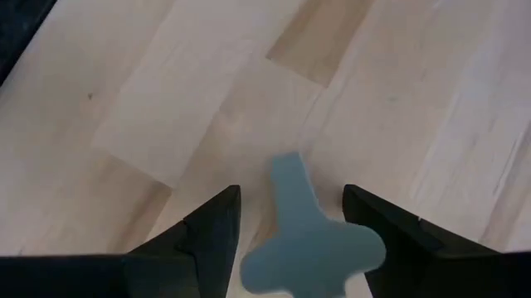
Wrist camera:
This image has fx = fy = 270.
1. Give the straight-line distance between the pale stapler remover located at (303, 236) and the tool tip. Give it in meters. No need to be exact. Just the number.
0.04
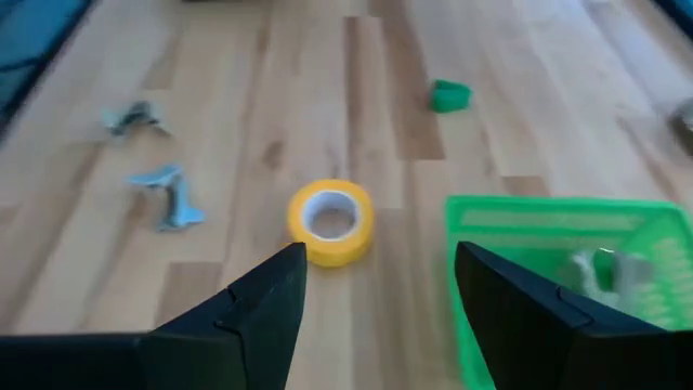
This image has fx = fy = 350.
2. Give the straight-line distance between the yellow tape roll located at (329, 221) and the tool tip. Give it in meters. No need to be exact. Just the number.
0.17
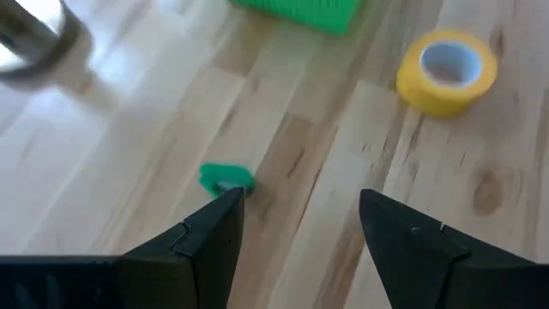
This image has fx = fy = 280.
3. Give the straight-line distance between the yellow tape roll located at (446, 60) and the tool tip. Give it in meters. No need to be exact. Just the number.
0.19
